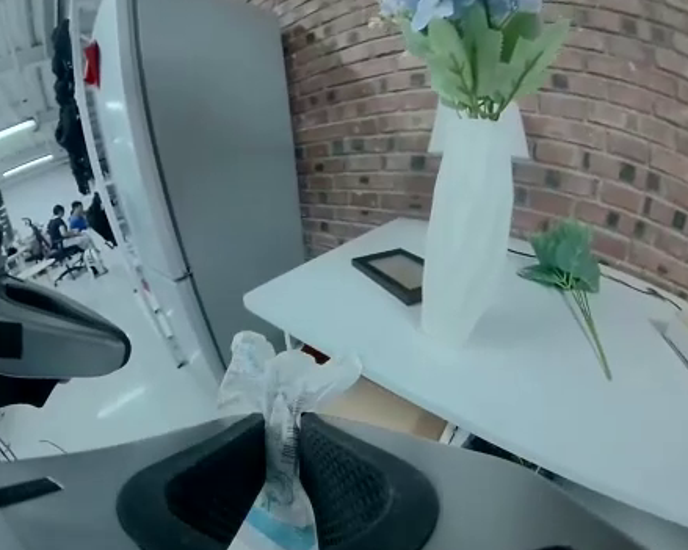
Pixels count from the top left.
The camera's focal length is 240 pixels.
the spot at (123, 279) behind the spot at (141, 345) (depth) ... 884 mm
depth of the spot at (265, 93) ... 644 mm
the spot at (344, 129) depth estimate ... 751 mm
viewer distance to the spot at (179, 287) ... 546 mm
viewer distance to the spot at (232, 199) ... 642 mm
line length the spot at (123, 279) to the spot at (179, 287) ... 2602 mm
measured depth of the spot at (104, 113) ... 432 mm
